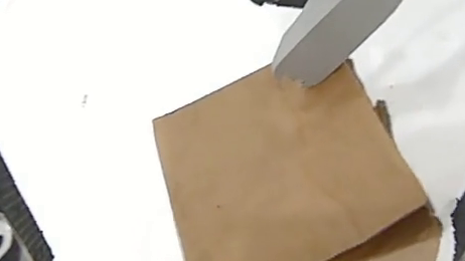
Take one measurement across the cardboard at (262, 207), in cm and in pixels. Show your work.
Physical span ≈ 7.5 cm
Edges: (180, 239), (400, 156)
Span in the image = √((400 − 180)² + (239 − 156)²) = 235 px
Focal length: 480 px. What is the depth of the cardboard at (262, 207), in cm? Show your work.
Distance = focal length × physical span / span in the image = 480 × 7.5 / 235 = 15.3 cm
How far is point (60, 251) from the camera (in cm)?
27.3
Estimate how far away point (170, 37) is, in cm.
32.6
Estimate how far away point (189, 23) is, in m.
0.326
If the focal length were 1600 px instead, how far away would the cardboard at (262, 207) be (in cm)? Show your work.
Distance = focal length × physical span / span in the image = 1600 × 7.5 / 235 = 51.1 cm
